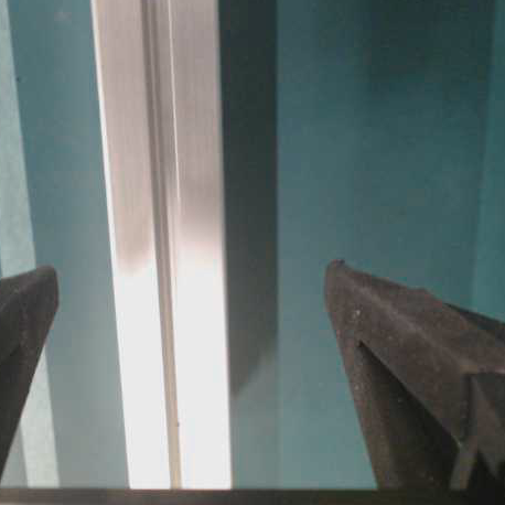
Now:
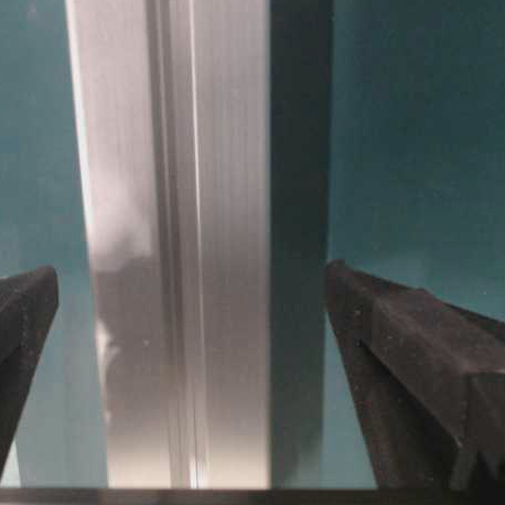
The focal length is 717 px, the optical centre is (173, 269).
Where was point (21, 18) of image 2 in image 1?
[53, 19]
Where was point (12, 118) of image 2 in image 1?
[46, 93]
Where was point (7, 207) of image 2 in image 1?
[40, 160]
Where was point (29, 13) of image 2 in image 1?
[59, 16]
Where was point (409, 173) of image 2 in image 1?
[339, 134]
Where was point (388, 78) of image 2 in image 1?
[321, 63]
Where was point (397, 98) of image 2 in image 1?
[328, 78]
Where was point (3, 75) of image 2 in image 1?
[40, 61]
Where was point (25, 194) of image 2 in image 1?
[55, 150]
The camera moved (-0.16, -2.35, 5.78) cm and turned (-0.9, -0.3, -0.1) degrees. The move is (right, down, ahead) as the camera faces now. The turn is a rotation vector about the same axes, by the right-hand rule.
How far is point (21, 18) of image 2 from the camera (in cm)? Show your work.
Same point in image 1: (53, 19)
Lens distortion: small
Corrected for the turn = (53, 19) rotated by (0.9, 0.3, 0.1) degrees = (57, 6)
Disparity in x = 57 - 21 = 36 px
Pixels from centre = 57 - 173 = -116 px
Depth = (focal length · move right - pixels from centre · move ahead) / disparity = (717 · (-0.16) - (-116) · 5.78) / 36 = (-114.72 - (-670.48)) / 36 = 555.76 / 36 = 15.4 cm
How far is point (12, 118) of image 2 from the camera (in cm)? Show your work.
Same point in image 1: (46, 93)
Lens distortion: small
Corrected for the turn = (46, 93) rotated by (0.9, 0.3, 0.1) degrees = (50, 81)
Disparity in x = 50 - 12 = 38 px
Pixels from centre = 50 - 173 = -123 px
Depth = (focal length · move right - pixels from centre · move ahead) / disparity = (717 · (-0.16) - (-123) · 5.78) / 38 = (-114.72 - (-710.94)) / 38 = 596.22 / 38 = 15.7 cm
